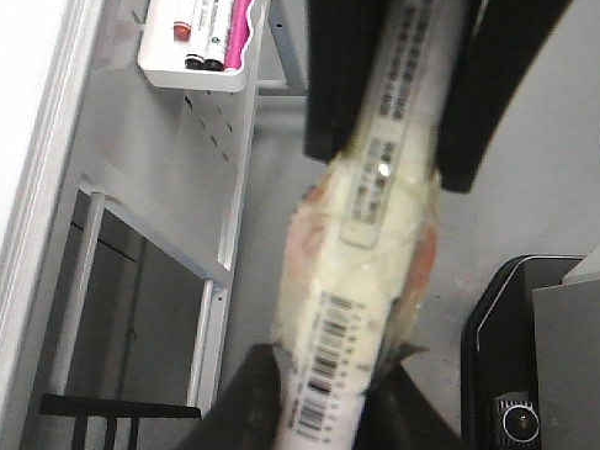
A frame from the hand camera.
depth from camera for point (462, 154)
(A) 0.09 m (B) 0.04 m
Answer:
A
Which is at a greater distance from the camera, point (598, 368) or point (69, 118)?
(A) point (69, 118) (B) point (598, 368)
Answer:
B
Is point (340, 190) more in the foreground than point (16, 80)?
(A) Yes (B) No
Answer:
A
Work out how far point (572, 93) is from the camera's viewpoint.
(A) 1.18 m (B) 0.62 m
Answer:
A
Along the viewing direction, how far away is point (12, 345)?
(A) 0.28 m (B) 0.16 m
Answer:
A
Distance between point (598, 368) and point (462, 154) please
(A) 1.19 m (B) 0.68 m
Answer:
B
